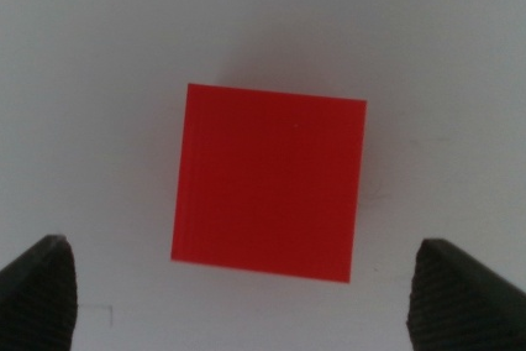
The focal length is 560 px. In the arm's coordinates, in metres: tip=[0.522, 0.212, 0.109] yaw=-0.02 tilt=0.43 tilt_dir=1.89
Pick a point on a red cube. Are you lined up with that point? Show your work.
Red cube: at (268, 182)
Where the gripper would land: (257, 249)
Gap right in the picture: about 0.003 m
Gap up in the picture: about 0.018 m
Picture right, in the arm's axes = (cos(yaw), sin(yaw)) = (cos(-0.02), sin(-0.02)) = (1.000, -0.020)
Picture up, in the arm's axes = (-sin(yaw), cos(yaw)) = (0.020, 1.000)
Move = gap right * picture right + gap up * picture up = 0.003 * (1.000, -0.020) + 0.018 * (0.020, 1.000) = (0.003, 0.018) m
Goal = tip + move = (0.522, 0.212) + (0.003, 0.018) = (0.525, 0.230) m
Distance to move = sqrt(0.003^2 + 0.018^2) = 0.018 m
Lined up (within 0.02 m)? 0.018 < 0.02, so yes
